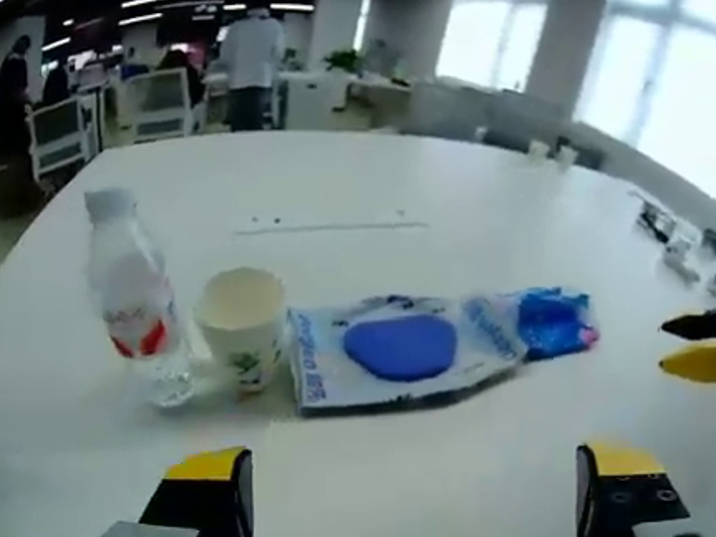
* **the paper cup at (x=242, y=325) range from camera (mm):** 221
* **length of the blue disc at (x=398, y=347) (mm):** 103
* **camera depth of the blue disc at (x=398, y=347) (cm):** 31
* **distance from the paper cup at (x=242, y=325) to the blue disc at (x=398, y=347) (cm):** 14
